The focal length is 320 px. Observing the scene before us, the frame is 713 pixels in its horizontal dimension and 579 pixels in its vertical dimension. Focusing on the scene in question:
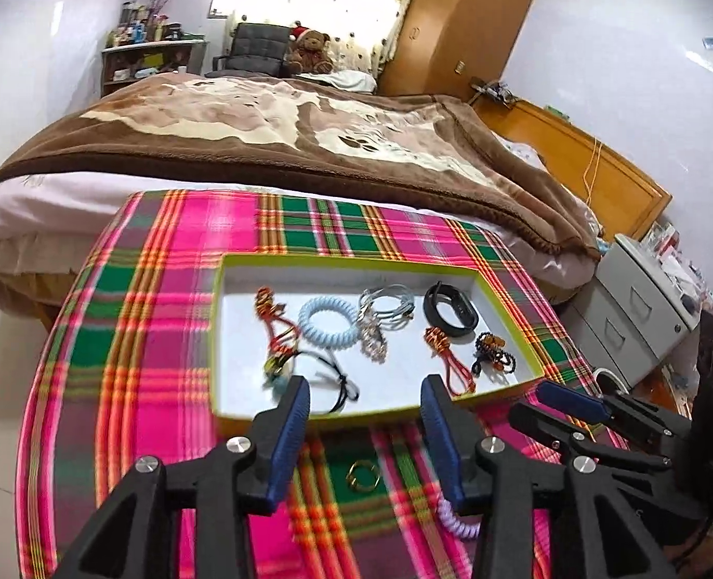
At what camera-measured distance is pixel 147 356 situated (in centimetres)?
20.0

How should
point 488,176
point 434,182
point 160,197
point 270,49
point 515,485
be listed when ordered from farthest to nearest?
point 270,49 → point 488,176 → point 434,182 → point 160,197 → point 515,485

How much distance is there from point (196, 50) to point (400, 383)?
2512mm

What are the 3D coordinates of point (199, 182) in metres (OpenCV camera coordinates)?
(-0.265, -0.183, 0.473)

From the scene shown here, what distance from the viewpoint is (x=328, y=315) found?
0.922 feet

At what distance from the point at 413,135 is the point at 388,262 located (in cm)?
112.0

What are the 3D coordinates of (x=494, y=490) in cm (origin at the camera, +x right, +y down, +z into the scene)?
(3.2, 4.7, 5.9)

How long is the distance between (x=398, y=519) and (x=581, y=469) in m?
0.153

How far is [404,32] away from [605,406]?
270.4cm

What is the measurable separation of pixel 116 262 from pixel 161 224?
77 mm

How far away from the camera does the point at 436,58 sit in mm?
1586

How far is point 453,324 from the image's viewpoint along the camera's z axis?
0.320 metres

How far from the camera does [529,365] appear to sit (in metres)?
0.274

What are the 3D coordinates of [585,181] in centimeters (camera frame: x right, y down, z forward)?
(105.3, -51.2, 114.1)

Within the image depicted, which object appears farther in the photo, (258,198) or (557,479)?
(258,198)

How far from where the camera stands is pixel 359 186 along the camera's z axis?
561mm

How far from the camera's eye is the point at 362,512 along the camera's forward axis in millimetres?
167

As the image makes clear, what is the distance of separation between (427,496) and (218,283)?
223 millimetres

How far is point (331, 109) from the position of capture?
4.008 ft

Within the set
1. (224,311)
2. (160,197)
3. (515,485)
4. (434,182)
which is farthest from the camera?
(434,182)

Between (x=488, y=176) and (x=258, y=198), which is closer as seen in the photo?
(x=258, y=198)

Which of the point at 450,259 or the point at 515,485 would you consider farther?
the point at 450,259

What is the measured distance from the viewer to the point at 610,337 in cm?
77.8
